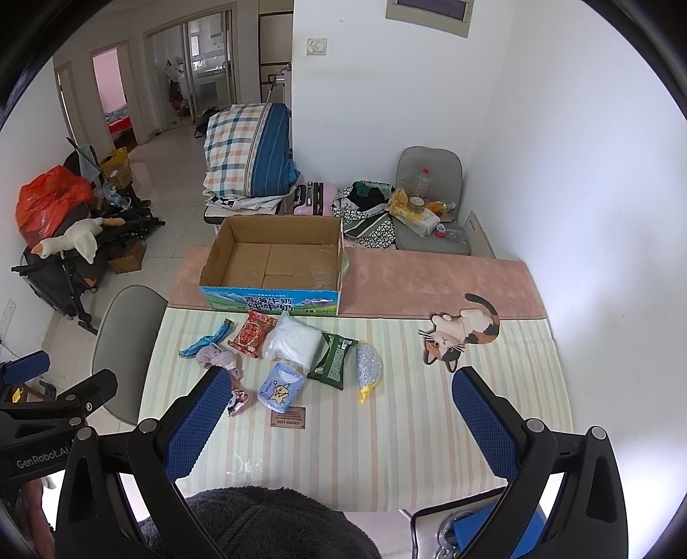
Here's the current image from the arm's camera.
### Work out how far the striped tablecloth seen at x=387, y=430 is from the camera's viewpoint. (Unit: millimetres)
About 509 millimetres.

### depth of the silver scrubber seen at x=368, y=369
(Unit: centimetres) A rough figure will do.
About 55 centimetres.

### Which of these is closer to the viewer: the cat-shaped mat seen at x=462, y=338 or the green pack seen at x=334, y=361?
The green pack.

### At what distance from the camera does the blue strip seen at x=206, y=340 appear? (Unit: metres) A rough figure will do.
About 0.57 metres.

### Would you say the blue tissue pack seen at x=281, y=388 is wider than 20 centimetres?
No.

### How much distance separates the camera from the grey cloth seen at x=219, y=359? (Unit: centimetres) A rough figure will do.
About 53 centimetres.

